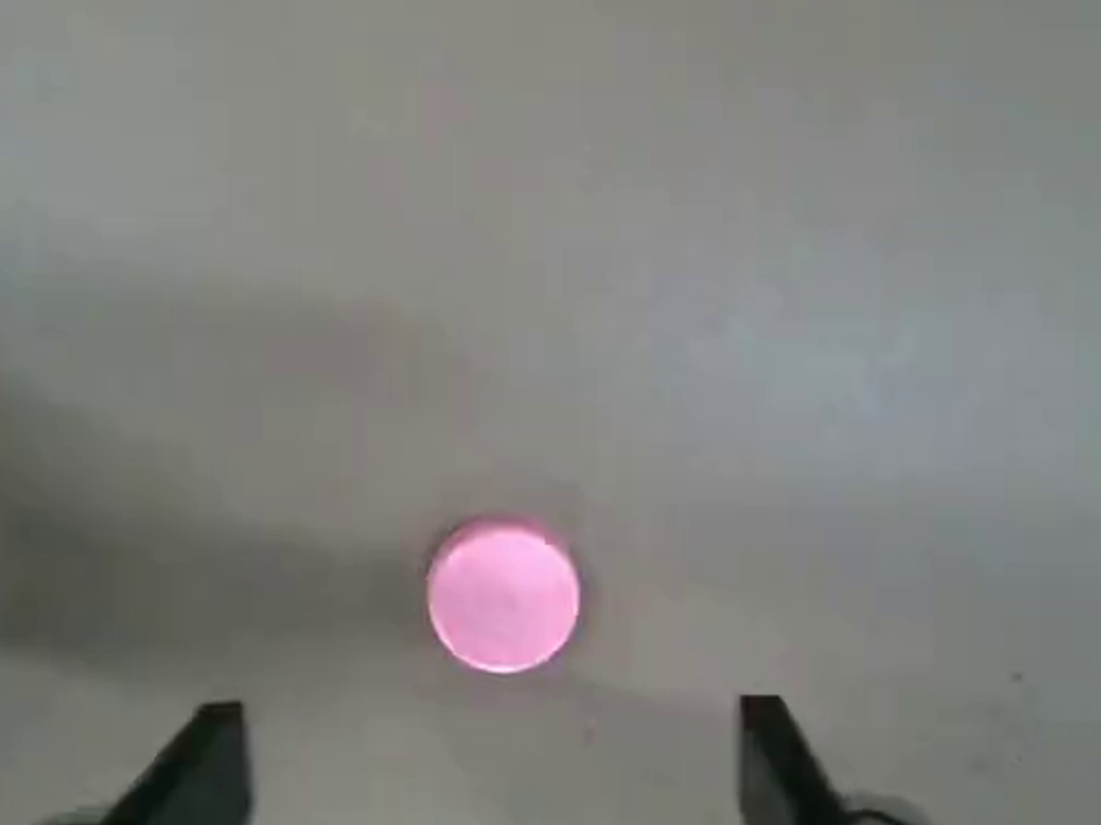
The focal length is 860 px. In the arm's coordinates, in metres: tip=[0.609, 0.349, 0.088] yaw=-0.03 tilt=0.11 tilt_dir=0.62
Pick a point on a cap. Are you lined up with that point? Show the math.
Cap: pixel (504, 590)
Going straight down, the gripper lands at: (492, 598)
Error right in the image ≈ 0.003 m
Error up in the image ≈ 0.002 m
Image right, in the arm's axes = (cos(yaw), sin(yaw)) = (cos(-0.03), sin(-0.03)) = (1.000, -0.030)
Image up, in the arm's axes = (-sin(yaw), cos(yaw)) = (0.030, 1.000)
Move = error right × image right + error up × image up = 0.003 × (1.000, -0.030) + 0.002 × (0.030, 1.000) = (0.003, 0.002) m
Goal = tip + move = (0.609, 0.349) + (0.003, 0.002) = (0.612, 0.351) m
Length of the move = √(0.003² + 0.002²) = 0.004 m
Lined up (within 0.02 m)? 0.004 < 0.02, so yes
